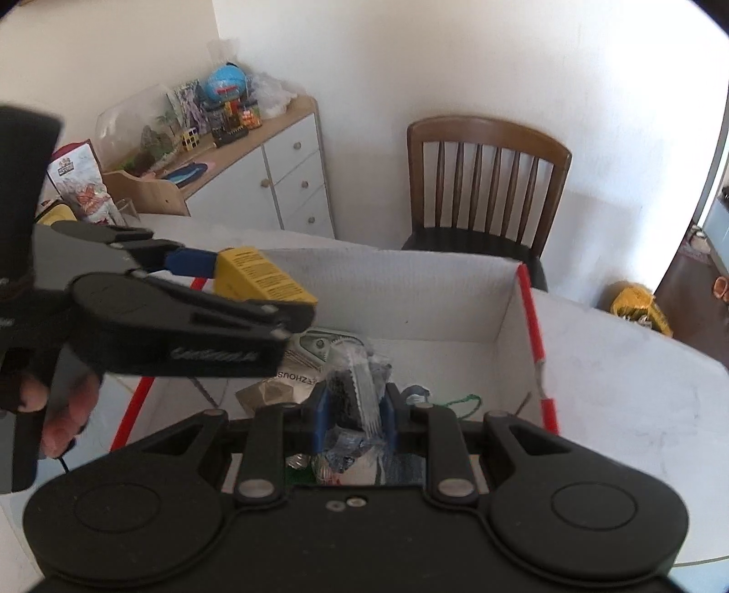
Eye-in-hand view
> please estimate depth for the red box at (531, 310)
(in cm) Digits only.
22.2
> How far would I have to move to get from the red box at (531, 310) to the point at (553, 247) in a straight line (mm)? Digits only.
964
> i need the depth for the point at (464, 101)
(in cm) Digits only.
78.6
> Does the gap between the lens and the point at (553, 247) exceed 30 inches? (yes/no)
yes
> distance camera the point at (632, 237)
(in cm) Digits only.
82.4
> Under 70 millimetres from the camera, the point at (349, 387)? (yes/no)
no
